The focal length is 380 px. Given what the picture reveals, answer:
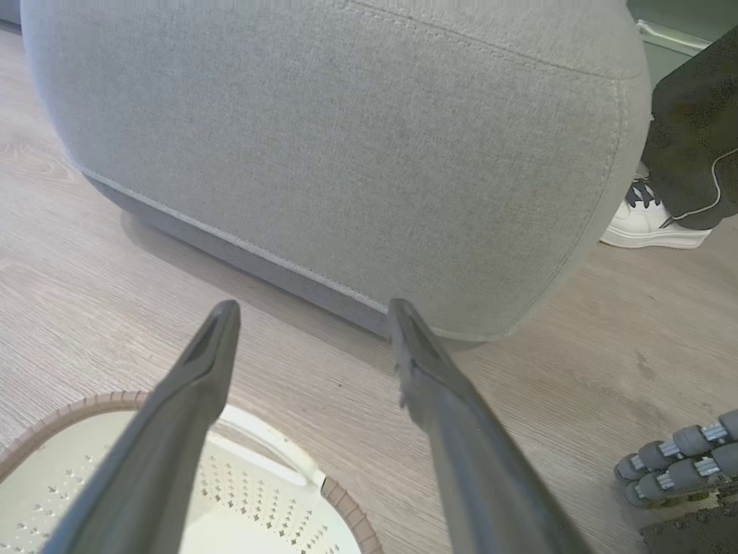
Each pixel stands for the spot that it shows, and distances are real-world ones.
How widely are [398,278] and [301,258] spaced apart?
0.093 m

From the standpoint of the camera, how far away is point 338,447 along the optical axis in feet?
1.247

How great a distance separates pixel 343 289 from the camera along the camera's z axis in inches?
13.83

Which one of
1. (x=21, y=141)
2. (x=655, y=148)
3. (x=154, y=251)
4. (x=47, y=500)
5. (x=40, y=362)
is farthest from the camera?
(x=655, y=148)

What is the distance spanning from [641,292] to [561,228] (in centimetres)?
49.0

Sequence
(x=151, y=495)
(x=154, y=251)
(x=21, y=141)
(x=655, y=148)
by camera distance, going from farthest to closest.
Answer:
(x=655, y=148), (x=21, y=141), (x=154, y=251), (x=151, y=495)

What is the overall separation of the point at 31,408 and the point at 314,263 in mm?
319

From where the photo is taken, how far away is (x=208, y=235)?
389mm

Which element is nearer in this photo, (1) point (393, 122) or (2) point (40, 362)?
(1) point (393, 122)

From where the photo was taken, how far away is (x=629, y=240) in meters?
0.704

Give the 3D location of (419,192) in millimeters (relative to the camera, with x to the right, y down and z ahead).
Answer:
(33, -57, 261)

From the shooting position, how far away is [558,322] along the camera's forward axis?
56.3cm

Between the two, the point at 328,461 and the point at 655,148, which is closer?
the point at 328,461

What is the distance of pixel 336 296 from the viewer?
1.226ft

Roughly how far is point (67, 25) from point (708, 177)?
0.859 m

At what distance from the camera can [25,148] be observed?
0.583 m

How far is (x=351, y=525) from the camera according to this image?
20.5 cm

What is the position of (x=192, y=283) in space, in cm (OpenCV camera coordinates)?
(-23.0, 0.9, 47.1)

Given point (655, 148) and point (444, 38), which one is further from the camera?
point (655, 148)

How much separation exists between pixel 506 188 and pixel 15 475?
334mm

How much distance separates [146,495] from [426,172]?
0.232 metres

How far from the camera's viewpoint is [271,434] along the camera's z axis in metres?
0.208

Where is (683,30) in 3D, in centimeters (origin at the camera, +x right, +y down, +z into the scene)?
(102.6, -80.6, 126.8)
